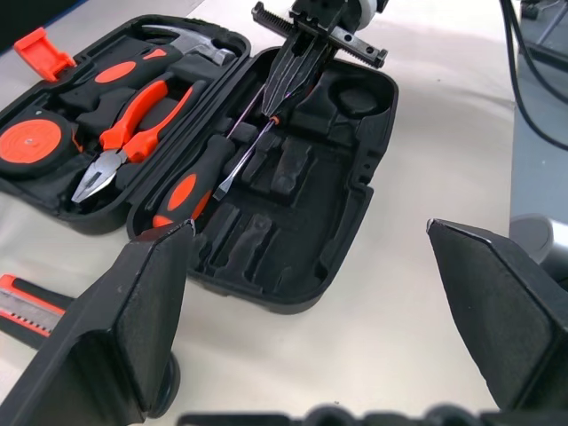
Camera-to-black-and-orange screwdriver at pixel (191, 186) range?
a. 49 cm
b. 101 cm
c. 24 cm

c.

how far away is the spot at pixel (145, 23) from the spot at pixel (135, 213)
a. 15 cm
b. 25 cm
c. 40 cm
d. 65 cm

b.

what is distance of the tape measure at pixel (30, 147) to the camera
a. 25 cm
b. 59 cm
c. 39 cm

a.

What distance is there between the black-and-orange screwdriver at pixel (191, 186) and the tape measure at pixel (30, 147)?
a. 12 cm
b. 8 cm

a.

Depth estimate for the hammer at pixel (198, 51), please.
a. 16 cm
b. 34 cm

b.

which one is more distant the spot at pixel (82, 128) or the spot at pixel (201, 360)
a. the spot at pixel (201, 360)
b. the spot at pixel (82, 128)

b.

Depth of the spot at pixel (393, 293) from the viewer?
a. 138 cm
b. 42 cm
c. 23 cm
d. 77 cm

c.

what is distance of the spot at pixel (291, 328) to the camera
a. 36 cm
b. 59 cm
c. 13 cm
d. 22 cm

d.

